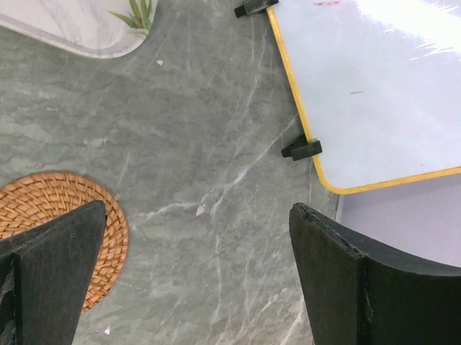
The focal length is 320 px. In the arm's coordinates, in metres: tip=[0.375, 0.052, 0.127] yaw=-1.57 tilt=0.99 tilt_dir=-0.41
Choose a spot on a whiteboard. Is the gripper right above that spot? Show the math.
Whiteboard: at (405, 75)
Going straight down, the gripper lands at: (123, 191)
Gap right in the picture ≈ 0.226 m
Gap up in the picture ≈ 0.102 m
Picture right, in the arm's axes = (cos(yaw), sin(yaw)) = (cos(-1.57), sin(-1.57)) = (0.001, -1.000)
Picture up, in the arm's axes = (-sin(yaw), cos(yaw)) = (1.000, 0.001)
Move = gap right * picture right + gap up * picture up = 0.226 * (0.001, -1.000) + 0.102 * (1.000, 0.001) = (0.102, -0.226) m
New position = tip + move = (0.375, 0.052) + (0.102, -0.226) = (0.477, -0.174) m
Length of the move = sqrt(0.102^2 + (-0.226)^2) = 0.248 m
Lined up (within 0.02 m)? 0.248 >= 0.02, so no
